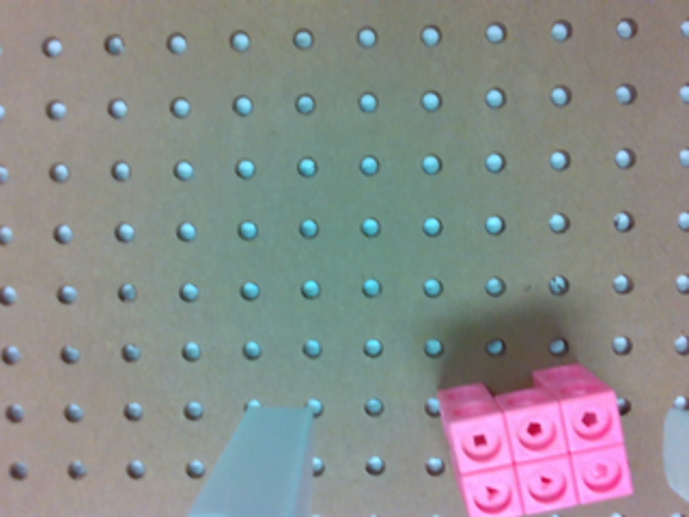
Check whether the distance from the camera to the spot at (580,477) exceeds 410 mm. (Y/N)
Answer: N
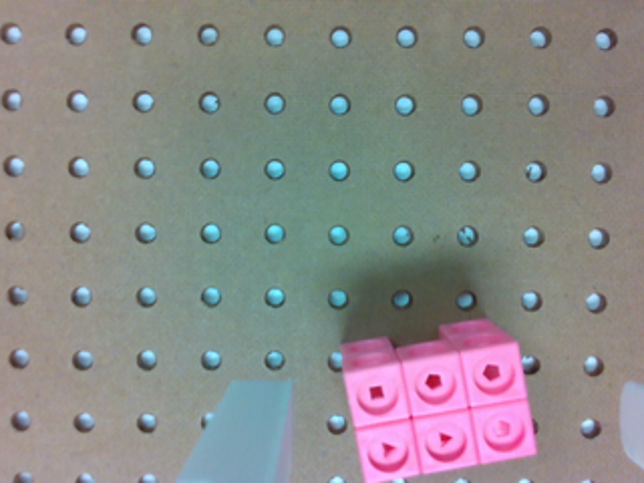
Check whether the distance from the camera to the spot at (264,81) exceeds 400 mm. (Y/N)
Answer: N
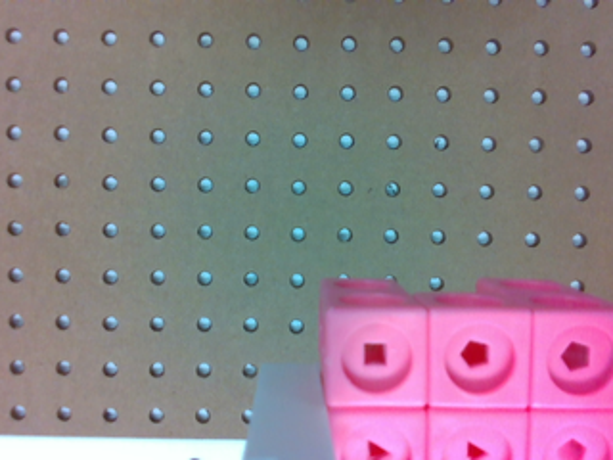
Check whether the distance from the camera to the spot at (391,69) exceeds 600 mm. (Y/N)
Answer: N
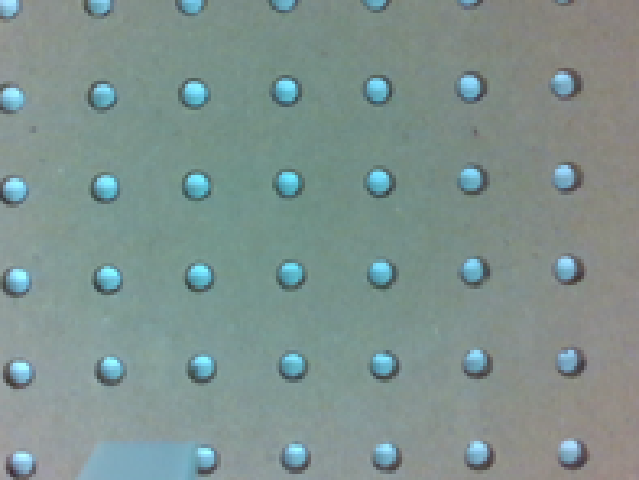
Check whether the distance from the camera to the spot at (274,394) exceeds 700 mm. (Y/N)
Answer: N
